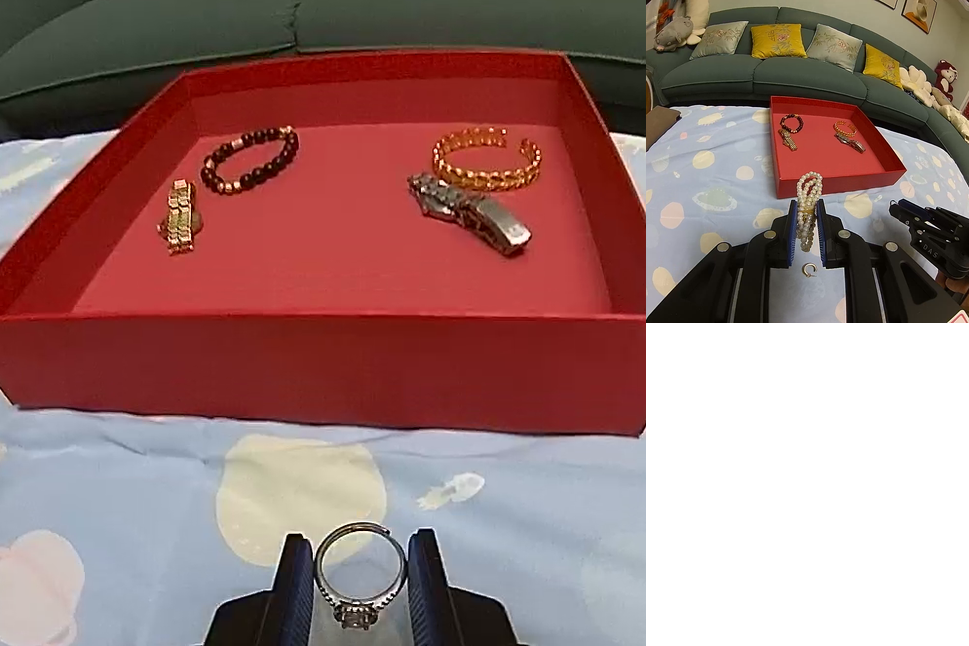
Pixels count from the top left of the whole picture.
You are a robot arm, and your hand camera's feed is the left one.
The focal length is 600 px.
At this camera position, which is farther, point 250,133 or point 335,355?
point 250,133

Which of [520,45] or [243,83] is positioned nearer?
[243,83]

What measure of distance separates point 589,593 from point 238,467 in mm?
111

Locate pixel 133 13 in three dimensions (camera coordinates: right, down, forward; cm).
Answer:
(-35.2, -57.7, 96.4)

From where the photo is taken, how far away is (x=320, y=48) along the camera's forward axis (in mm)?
829

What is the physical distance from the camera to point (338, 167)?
32.2 centimetres

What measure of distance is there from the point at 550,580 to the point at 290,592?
8.3cm

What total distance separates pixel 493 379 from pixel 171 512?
10.5cm

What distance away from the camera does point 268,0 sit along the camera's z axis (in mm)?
865

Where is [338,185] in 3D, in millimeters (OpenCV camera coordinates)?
(8, -72, 307)

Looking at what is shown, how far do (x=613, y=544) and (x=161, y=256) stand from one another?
0.231 meters

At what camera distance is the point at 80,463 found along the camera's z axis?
0.196 meters

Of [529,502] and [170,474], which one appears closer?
[529,502]

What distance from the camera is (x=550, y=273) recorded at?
9.08 inches

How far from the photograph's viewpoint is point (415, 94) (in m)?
0.339

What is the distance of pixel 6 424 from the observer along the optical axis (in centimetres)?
21.7

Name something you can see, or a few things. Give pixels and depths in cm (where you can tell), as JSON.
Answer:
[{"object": "silver ring", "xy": [353, 616]}, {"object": "gold watch band", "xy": [179, 219]}, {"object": "dark bead bracelet", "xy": [250, 158]}, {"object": "gold cuff", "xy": [488, 161], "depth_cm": 30.6}, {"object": "silver watch", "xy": [470, 213], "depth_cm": 25.5}, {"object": "red box", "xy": [317, 369], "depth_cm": 17.1}]

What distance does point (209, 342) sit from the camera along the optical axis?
0.563ft
